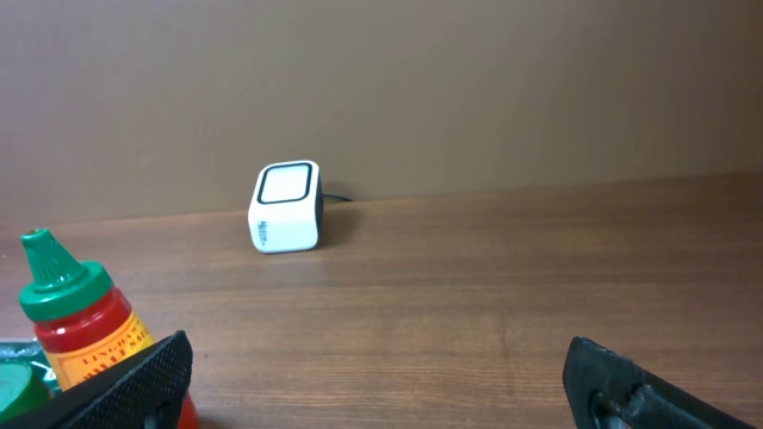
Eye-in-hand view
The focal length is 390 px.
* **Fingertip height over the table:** 7.3 inches
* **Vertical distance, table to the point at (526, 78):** 6.6 inches
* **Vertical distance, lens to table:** 10.2 inches
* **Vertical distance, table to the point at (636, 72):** 6.3 inches
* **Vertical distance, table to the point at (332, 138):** 4.2 inches
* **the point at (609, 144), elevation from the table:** 2.4 inches
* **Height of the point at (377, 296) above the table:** 0.0 inches
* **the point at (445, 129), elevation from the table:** 4.2 inches
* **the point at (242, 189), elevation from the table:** 1.4 inches
